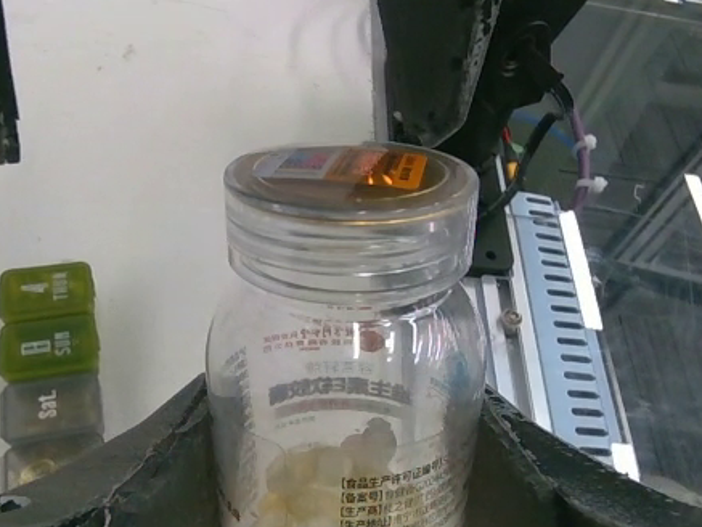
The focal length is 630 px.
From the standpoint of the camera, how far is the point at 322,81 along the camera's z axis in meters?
0.447

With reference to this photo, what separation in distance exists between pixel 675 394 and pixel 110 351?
302 millimetres

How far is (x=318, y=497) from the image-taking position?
9.7 cm

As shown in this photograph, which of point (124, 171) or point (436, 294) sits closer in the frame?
point (436, 294)

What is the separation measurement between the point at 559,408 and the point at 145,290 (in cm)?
22.5

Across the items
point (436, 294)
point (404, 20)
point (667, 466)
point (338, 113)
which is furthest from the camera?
point (338, 113)

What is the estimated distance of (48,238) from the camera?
0.332 m

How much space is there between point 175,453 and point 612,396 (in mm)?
301

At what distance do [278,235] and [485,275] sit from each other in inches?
11.88

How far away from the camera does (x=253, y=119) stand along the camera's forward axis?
1.351 feet

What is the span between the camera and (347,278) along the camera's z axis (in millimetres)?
85

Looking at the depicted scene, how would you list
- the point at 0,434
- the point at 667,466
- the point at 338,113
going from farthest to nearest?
the point at 338,113 > the point at 667,466 > the point at 0,434

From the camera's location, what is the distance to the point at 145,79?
1.366 feet

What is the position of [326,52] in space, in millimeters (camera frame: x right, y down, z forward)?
(-17, -151, 466)

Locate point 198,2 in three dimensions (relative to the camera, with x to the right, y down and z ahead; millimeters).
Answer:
(-112, -190, 474)

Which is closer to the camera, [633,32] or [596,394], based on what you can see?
[596,394]

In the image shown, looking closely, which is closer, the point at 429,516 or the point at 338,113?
the point at 429,516

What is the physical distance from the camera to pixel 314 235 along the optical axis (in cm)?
8.3

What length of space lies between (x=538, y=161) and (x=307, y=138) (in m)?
0.162

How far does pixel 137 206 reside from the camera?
1.163 feet

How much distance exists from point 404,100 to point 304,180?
4.9cm

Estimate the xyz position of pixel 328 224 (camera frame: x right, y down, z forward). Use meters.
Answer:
(-0.003, -0.005, 0.082)

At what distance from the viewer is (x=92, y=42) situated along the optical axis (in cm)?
42.8
